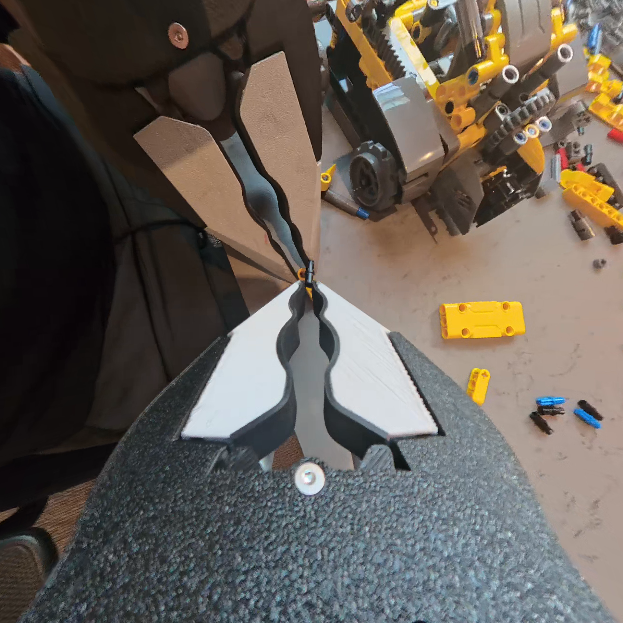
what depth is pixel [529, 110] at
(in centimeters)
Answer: 12.2 cm
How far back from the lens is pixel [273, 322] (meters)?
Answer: 0.103 m
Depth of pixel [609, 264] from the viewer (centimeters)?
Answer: 20.1 cm
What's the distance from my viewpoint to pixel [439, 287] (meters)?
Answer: 0.183 m
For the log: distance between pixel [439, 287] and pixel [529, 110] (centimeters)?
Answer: 9.9 cm
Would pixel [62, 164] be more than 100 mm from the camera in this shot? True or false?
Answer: true
